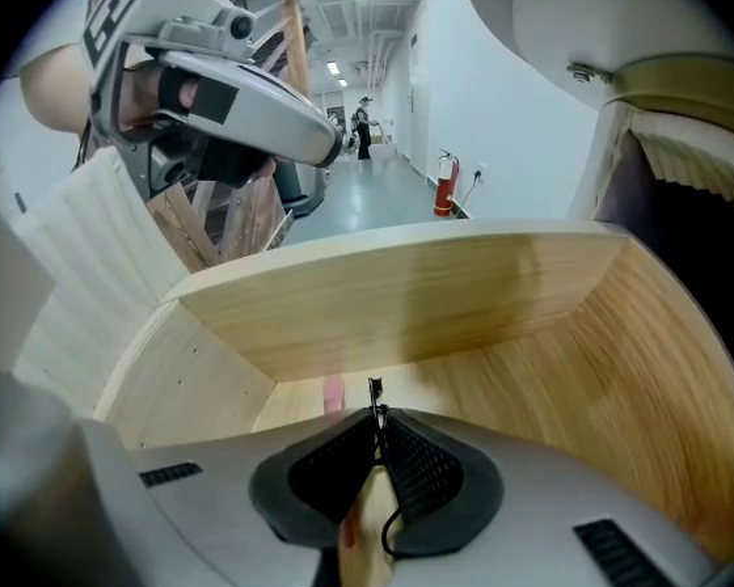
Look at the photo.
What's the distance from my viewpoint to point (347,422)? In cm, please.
8.8 centimeters
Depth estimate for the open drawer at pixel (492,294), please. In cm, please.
9.3 centimeters
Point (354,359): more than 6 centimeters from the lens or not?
Yep
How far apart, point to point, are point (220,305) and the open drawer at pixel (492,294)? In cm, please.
13.4 centimeters
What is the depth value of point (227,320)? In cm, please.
8.7 centimeters
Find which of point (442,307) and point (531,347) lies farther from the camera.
Point (531,347)
